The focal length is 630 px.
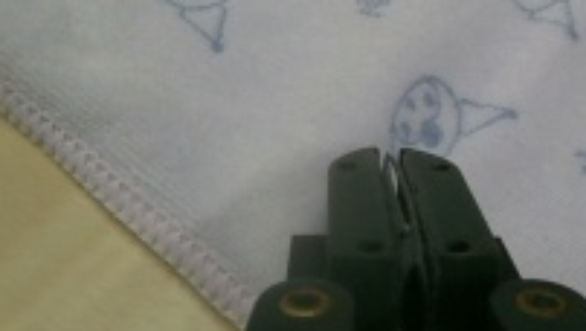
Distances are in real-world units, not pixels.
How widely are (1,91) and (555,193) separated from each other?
0.108 meters

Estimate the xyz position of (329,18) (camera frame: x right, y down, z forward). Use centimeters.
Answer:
(0.8, -3.3, 14.1)

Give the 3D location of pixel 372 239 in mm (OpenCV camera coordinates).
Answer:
(10, 9, 80)

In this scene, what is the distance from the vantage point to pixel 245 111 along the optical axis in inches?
4.69

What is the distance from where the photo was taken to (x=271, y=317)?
0.069 meters

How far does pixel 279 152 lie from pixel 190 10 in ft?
0.126

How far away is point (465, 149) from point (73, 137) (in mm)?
74

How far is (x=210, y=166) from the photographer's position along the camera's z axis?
110 mm

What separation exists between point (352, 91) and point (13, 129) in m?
0.064

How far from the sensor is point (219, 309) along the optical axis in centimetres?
10.0

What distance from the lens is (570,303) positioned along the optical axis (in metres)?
0.068

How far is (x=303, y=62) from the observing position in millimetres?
131

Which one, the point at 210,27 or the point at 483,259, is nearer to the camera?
the point at 483,259

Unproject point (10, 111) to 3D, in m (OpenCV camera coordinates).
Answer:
(-0.051, -0.010, 0.116)

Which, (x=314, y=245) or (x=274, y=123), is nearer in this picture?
(x=314, y=245)

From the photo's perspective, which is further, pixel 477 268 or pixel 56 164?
pixel 56 164

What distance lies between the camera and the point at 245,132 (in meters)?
0.116

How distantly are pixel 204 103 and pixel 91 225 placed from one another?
3.0 centimetres

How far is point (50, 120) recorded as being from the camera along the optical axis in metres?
0.113

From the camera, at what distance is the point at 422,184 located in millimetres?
92
